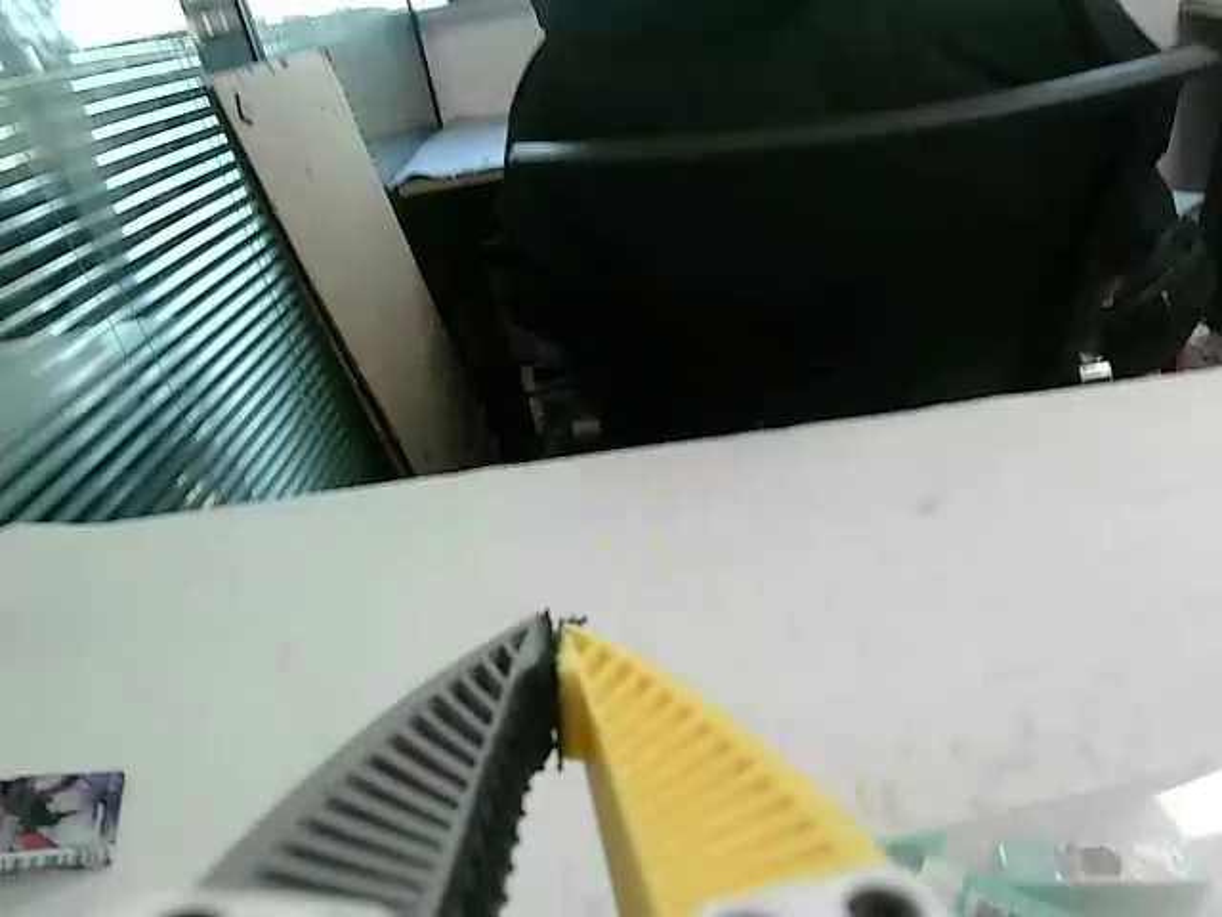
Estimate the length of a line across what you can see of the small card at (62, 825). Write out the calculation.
Physical size ≈ 4.0 cm
Opposite edges: (62, 774), (62, 868)
Apparent size = 868 − 774 = 94 px
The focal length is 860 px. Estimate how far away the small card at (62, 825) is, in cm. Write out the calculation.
Distance = focal length × physical size / apparent size = 860 × 4.0 / 94 = 36.6 cm
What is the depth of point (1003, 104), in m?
0.537
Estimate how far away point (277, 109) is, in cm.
108.7
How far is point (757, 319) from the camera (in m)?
0.690
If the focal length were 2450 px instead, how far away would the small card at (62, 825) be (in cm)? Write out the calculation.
Distance = focal length × physical size / apparent size = 2450 × 4.0 / 94 = 104.3 cm
